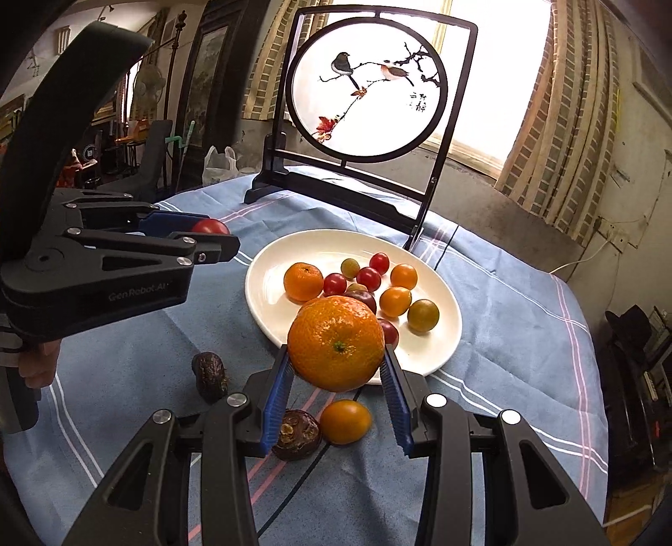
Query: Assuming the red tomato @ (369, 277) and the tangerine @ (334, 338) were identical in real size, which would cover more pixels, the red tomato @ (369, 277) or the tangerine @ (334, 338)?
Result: The tangerine
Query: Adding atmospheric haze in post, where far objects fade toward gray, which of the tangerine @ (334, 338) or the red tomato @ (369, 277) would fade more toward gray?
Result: The red tomato
